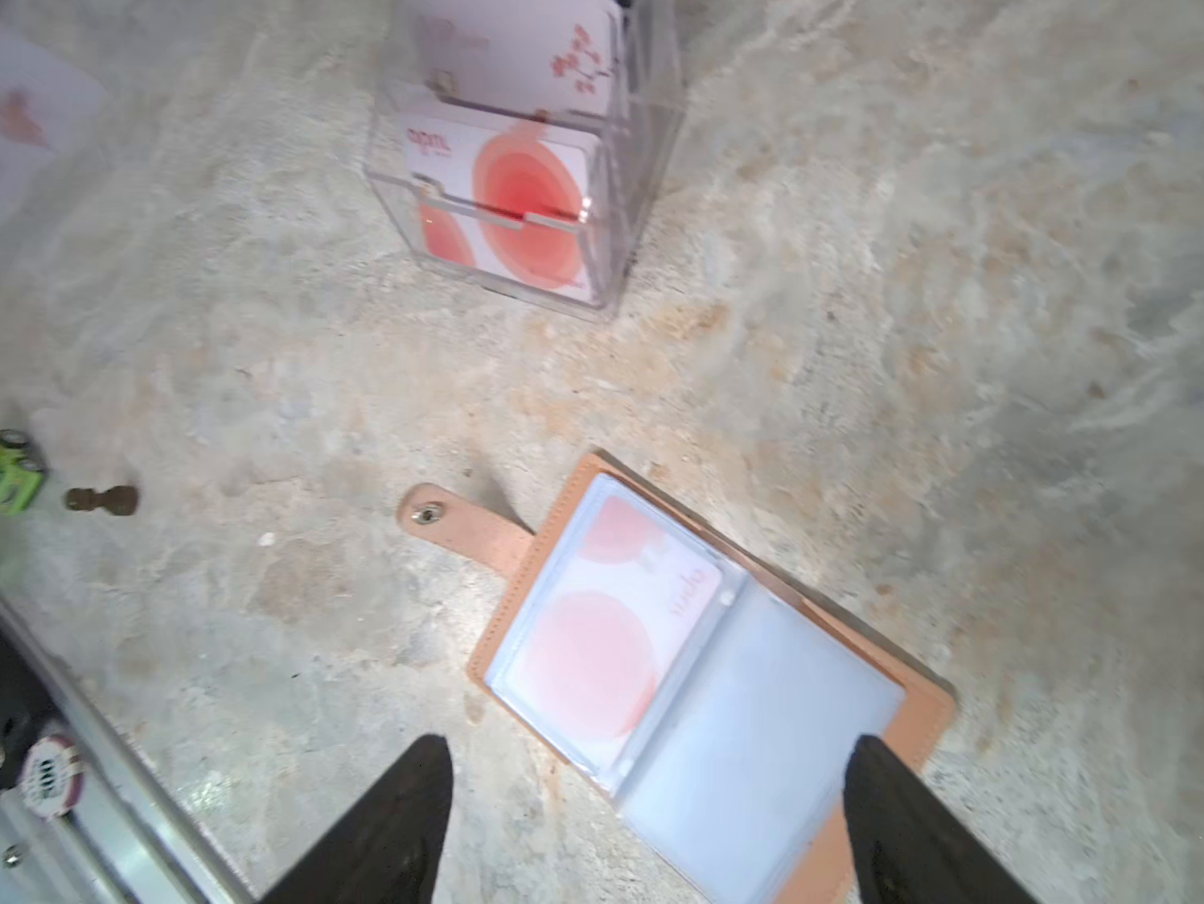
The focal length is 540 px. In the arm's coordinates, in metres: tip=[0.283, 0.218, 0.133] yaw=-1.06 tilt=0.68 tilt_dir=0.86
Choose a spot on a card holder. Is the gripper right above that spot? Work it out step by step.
Card holder: at (778, 724)
Spot straight below the gripper: (727, 646)
Offset right in the picture ≈ 0.019 m
Offset up in the picture ≈ -0.024 m
Picture right, in the arm's axes = (cos(yaw), sin(yaw)) = (cos(-1.06), sin(-1.06)) = (0.489, -0.872)
Picture up, in the arm's axes = (-sin(yaw), cos(yaw)) = (0.872, 0.489)
Move = offset right * picture right + offset up * picture up = 0.019 * (0.489, -0.872) + (-0.024) * (0.872, 0.489) = (-0.012, -0.028) m
Target = tip + move = (0.283, 0.218) + (-0.012, -0.028) = (0.271, 0.190) m
Distance to move = sqrt((-0.012)^2 + (-0.028)^2) = 0.030 m
Lined up (within 0.02 m)? 0.030 >= 0.02, so no
